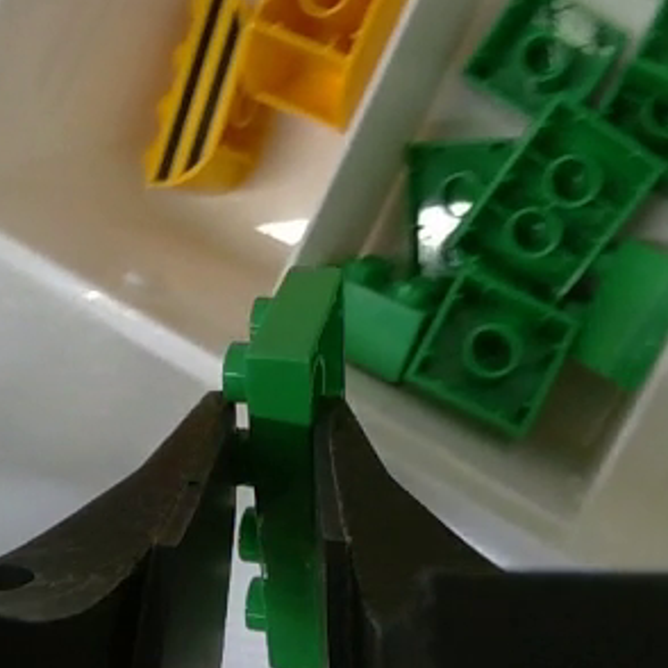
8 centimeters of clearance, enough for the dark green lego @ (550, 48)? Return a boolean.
True
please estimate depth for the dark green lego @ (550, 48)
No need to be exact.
Somewhere near 23 centimeters.
